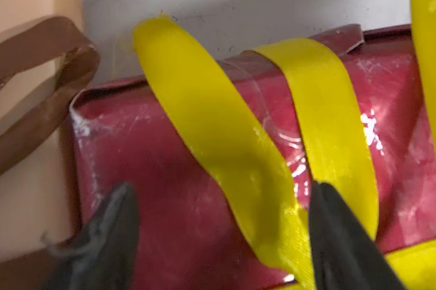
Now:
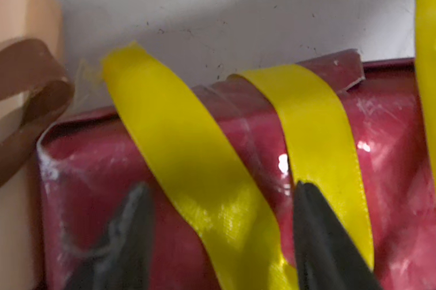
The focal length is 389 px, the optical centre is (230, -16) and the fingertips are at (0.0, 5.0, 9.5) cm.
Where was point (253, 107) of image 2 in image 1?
[263, 71]
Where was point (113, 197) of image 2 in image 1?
[138, 151]
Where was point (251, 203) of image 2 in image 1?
[266, 153]
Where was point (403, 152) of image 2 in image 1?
[403, 106]
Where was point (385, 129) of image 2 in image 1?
[384, 85]
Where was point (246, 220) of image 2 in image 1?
[261, 168]
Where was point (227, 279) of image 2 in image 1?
[246, 221]
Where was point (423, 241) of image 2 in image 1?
[428, 190]
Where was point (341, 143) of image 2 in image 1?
[344, 98]
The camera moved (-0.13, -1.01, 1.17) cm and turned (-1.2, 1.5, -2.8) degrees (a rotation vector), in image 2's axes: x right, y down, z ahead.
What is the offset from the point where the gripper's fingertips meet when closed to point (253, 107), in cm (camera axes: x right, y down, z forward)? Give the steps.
In image 1: (263, 71)
Lens distortion: small
Without the rotation = (263, 71) rotated by (1.2, -1.5, 2.8) degrees = (249, 64)
Disparity in y = 64 - 107 = -43 px
Pixels from centre = 64 - (-16) = 80 px
Depth = (focal length · move down - pixels from centre · move ahead) / disparity = (389 · (-1.01) - 80 · 1.17) / (-43) = (-392.89 - 93.6) / (-43) = -486.49 / (-43) = 11.3 cm
Right of the camera ≈ 0.7 cm
Down from the camera ≈ 3.3 cm
Offset = (right, down, depth) - fingertips = (0.7, 3.3, 11.3) - (0.0, 5.0, 9.5) = (0.7, -1.7, 1.8) cm
Is that point where the fingertips would close? no
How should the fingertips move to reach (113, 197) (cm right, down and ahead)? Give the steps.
In image 1: (138, 151)
Lens distortion: small
Without the rotation = (138, 151) rotated by (1.2, -1.5, 2.8) degrees = (120, 138)
Disparity in y = 138 - 197 = -59 px
Pixels from centre = 138 - (-16) = 154 px
Depth = (focal length · move down - pixels from centre · move ahead) / disparity = (389 · (-1.01) - 154 · 1.17) / (-59) = (-392.89 - 180.18) / (-59) = -573.07 / (-59) = 9.7 cm
Right of the camera ≈ -2.9 cm
Down from the camera ≈ 5.0 cm
Offset = (right, down, depth) - fingertips = (-2.9, 5.0, 9.7) - (0.0, 5.0, 9.5) = (-2.9, 0.0, 0.2) cm
Is that point where the fingertips would close? maybe
